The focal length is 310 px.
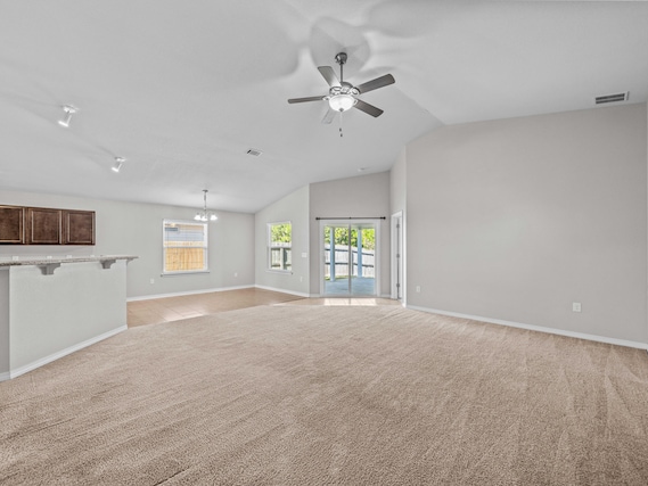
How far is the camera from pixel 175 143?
469cm

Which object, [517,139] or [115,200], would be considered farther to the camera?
[115,200]

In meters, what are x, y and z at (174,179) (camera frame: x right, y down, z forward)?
(-3.04, -1.29, 6.07)

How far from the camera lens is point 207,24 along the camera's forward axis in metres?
2.61

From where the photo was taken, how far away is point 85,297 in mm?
3670

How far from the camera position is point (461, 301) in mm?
5340

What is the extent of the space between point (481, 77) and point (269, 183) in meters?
4.68

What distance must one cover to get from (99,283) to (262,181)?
3895 millimetres

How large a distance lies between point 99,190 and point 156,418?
577 centimetres

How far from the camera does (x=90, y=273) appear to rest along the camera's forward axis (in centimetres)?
375

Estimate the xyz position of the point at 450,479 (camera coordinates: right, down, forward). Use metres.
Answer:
(0.66, 1.25, 1.65)

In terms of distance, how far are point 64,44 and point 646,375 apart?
6179mm

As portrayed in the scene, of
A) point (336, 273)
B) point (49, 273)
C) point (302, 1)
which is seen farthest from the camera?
point (336, 273)

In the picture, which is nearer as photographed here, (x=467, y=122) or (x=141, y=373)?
(x=141, y=373)

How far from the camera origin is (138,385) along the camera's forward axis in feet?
8.66

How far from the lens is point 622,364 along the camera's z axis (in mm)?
3364

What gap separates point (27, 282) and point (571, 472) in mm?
4535

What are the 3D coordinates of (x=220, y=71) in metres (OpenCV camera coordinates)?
(-1.11, -1.82, 3.21)

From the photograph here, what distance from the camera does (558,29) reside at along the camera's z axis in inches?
109

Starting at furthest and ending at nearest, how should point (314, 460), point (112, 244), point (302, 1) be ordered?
1. point (112, 244)
2. point (302, 1)
3. point (314, 460)

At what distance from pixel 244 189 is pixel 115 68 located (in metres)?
4.29

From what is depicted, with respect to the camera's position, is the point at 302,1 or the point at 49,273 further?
the point at 49,273

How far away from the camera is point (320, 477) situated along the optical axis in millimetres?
1627
